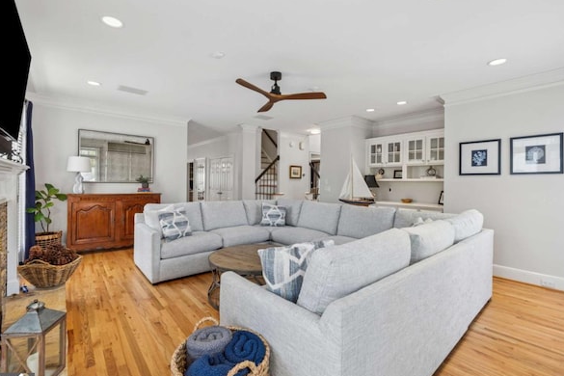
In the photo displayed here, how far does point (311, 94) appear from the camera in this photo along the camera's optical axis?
3.11 meters

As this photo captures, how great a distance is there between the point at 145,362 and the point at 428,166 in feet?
15.8

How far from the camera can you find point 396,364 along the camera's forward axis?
4.26ft

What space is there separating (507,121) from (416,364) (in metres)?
3.38

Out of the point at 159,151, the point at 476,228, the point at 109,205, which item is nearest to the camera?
the point at 476,228

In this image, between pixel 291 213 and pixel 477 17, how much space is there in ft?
10.5

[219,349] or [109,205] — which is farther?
[109,205]

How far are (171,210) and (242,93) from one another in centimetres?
190

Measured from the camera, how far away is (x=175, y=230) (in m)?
3.31

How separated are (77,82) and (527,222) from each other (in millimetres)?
5872

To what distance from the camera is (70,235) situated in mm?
4102

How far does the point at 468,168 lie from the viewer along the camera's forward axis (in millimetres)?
3777

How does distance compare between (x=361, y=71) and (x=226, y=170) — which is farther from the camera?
(x=226, y=170)

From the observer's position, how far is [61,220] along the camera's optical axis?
172 inches

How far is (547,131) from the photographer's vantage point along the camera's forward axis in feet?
10.4

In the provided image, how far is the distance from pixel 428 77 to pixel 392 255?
9.16 ft

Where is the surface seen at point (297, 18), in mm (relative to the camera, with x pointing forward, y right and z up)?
(2152, 120, 1317)

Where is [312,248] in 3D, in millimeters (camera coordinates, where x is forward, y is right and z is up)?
(1449, 162, -315)

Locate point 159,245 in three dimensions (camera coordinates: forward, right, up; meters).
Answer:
(3.04, -1.34, -0.63)

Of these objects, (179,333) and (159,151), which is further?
(159,151)

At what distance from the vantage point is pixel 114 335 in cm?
207

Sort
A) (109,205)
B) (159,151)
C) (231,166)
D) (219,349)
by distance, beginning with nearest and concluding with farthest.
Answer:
(219,349) < (109,205) < (159,151) < (231,166)

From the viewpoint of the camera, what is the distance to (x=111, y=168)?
4854 millimetres
